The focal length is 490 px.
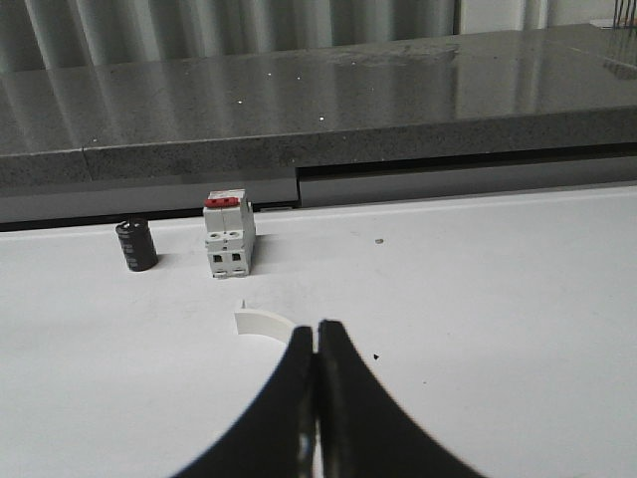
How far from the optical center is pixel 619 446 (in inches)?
11.13

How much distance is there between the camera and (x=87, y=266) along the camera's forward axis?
51.9cm

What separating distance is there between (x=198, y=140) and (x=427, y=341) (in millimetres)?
325

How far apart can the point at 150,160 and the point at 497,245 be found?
37.9 centimetres

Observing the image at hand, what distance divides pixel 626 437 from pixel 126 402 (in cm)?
31.9

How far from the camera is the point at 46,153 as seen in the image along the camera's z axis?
543 millimetres

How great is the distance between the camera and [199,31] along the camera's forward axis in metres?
1.006

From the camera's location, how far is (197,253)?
0.522 m

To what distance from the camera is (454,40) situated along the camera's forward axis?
977mm

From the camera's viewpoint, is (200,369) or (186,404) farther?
(200,369)

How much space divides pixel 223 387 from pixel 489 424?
0.586 ft

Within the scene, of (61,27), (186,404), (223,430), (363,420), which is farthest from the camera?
(61,27)

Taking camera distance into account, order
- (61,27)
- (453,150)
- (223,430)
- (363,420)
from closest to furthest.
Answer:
1. (363,420)
2. (223,430)
3. (453,150)
4. (61,27)

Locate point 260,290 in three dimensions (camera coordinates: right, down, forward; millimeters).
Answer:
(-51, 58, 452)

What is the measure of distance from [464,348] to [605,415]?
0.312 feet

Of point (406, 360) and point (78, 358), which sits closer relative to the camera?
point (406, 360)

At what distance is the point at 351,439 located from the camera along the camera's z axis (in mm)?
69

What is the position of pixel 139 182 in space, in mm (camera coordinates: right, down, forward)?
(-206, -53, 578)

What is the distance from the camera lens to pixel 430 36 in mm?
1027

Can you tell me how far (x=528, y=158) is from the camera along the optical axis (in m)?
0.577

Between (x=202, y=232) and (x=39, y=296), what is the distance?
0.564 feet

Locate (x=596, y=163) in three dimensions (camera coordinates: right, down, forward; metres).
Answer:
(0.325, -0.073, 0.571)

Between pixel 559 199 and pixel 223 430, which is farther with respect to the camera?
pixel 559 199
